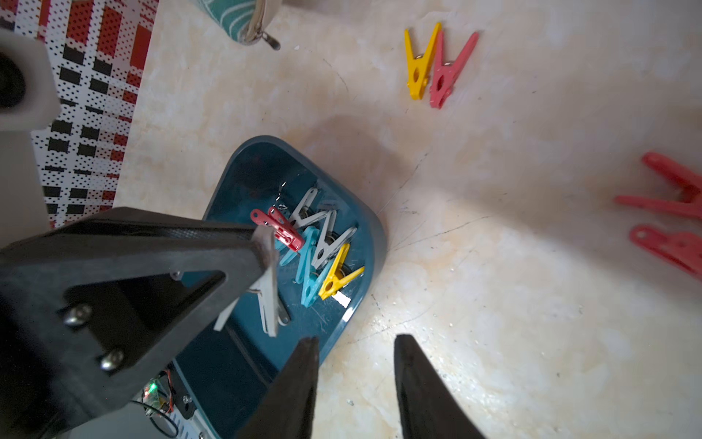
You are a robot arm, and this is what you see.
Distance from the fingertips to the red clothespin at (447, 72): 20 centimetres.
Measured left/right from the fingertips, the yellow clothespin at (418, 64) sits 5 centimetres to the right.
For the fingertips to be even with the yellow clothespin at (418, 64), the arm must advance 17 centimetres.
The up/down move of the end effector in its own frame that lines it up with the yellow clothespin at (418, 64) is 10 centimetres up.
